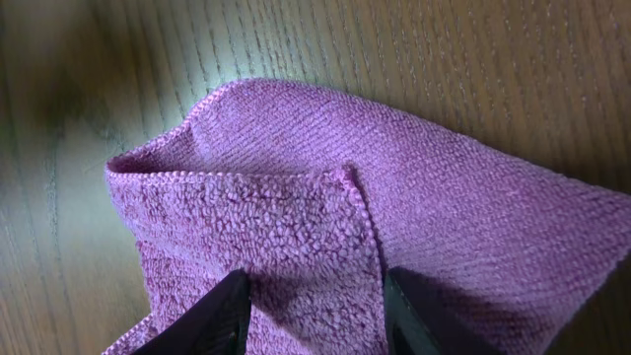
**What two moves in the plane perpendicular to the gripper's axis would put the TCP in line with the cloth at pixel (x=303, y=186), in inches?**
Left: 0.1 inches, up: 1.1 inches

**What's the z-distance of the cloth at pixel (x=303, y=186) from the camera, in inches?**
Approx. 3.8 inches

